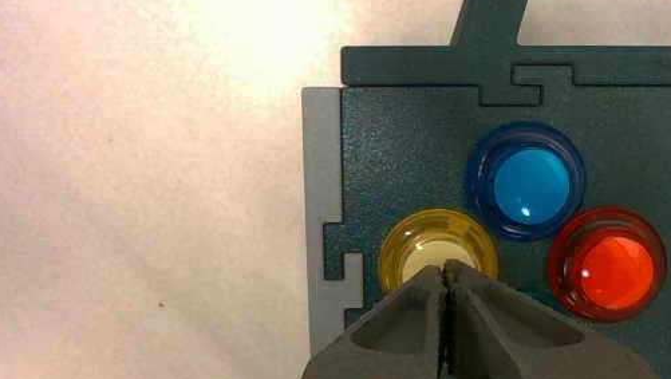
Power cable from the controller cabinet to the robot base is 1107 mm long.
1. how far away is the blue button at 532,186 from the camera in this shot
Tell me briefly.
Close to 14.5 centimeters.
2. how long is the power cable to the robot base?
1107 mm
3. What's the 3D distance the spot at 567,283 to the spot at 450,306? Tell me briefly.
Estimated: 4.8 centimeters.
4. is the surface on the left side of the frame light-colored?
Yes, it's pale
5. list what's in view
blue, yellow and red buttons, dark green panel, grey interlocking edge strip, gripper jaws, pale surface
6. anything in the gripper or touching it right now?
The jaws look closed with nothing visibly held, and the tips are at or just over the yellow button.
